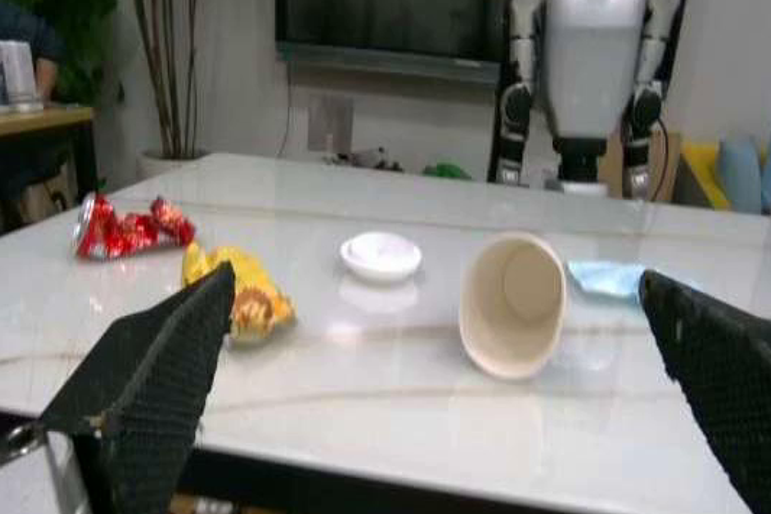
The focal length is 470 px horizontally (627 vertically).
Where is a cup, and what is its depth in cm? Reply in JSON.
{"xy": [514, 291], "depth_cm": 39.3}
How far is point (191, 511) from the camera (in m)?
1.29
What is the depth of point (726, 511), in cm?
28.5
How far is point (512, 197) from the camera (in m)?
0.91
